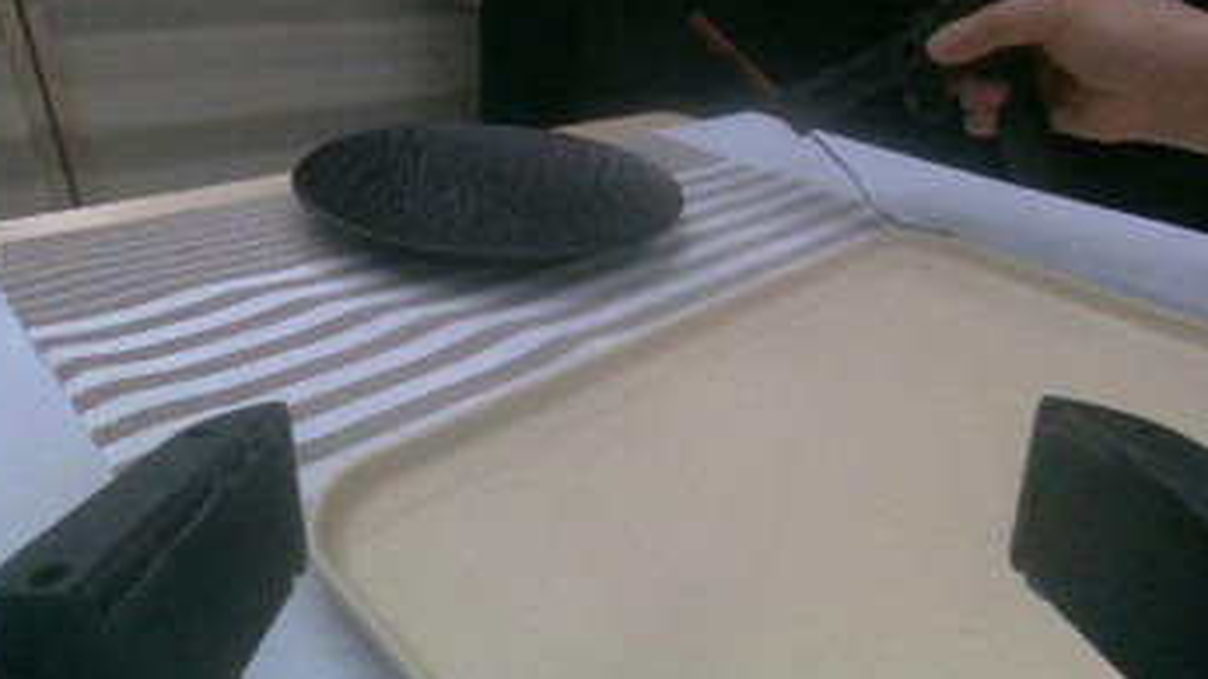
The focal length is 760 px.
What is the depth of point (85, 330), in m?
0.295
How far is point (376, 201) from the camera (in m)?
0.404
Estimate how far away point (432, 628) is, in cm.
18.8
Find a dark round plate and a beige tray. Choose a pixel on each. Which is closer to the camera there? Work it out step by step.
Dark round plate: at (470, 190), depth ≈ 43.7 cm
Beige tray: at (677, 579), depth ≈ 21.0 cm
Compare the depths: 21.0 < 43.7
Closer to the camera: beige tray
